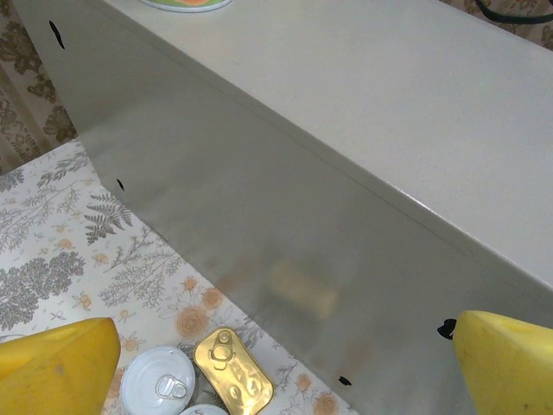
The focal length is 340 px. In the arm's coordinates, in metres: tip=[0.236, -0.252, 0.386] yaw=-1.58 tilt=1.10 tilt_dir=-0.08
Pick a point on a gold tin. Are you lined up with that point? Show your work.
Gold tin: pixel (238, 379)
Spot straight below the gripper: (277, 350)
Gap right in the image ≈ -0.010 m
Gap up in the image ≈ 0.043 m, after correcting for the viewing angle (in raw pixels, the point is below the landing spot)
Image right, in the arm's axes = (cos(yaw), sin(yaw)) = (cos(-1.58), sin(-1.58)) = (-0.009, -1.000)
Image up, in the arm's axes = (-sin(yaw), cos(yaw)) = (1.000, -0.009)
Move = gap right * image right + gap up * image up = -0.010 * (-0.009, -1.000) + 0.043 * (1.000, -0.009) = (0.043, 0.010) m
Goal = tip + move = (0.236, -0.252) + (0.043, 0.010) = (0.279, -0.242) m
Length of the move = sqrt(0.043^2 + 0.010^2) = 0.044 m
Lined up (within 0.02 m)? 0.044 >= 0.02, so no
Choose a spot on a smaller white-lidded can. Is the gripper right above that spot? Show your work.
Smaller white-lidded can: pixel (158, 382)
Spot straight below the gripper: (277, 350)
Gap right in the image ≈ -0.094 m
Gap up in the image ≈ 0.037 m, after correcting for the viewing angle (in raw pixels, the point is below the landing spot)
Image right, in the arm's axes = (cos(yaw), sin(yaw)) = (cos(-1.58), sin(-1.58)) = (-0.009, -1.000)
Image up, in the arm's axes = (-sin(yaw), cos(yaw)) = (1.000, -0.009)
Move = gap right * image right + gap up * image up = -0.094 * (-0.009, -1.000) + 0.037 * (1.000, -0.009) = (0.038, 0.094) m
Goal = tip + move = (0.236, -0.252) + (0.038, 0.094) = (0.274, -0.158) m
Length of the move = sqrt(0.038^2 + 0.094^2) = 0.101 m
Lined up (within 0.02 m)? 0.101 >= 0.02, so no
